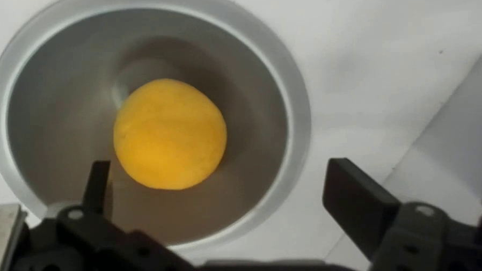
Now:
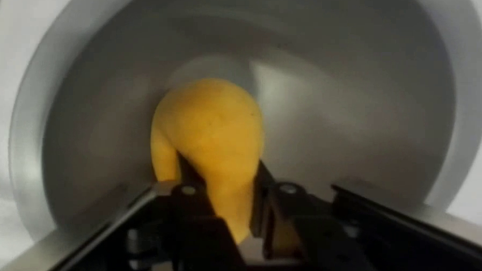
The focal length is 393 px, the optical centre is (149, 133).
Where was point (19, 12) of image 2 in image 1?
out of view
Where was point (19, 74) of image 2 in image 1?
out of view
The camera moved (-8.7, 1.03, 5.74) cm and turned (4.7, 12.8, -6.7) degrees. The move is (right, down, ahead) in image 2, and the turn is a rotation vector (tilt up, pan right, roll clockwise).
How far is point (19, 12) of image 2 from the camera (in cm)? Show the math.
Same point in image 1: out of view, so can't triangulate
Depth by eye ≈ 11.4 cm
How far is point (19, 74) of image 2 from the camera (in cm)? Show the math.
Same point in image 1: out of view, so can't triangulate
Depth by eye ≈ 12.1 cm
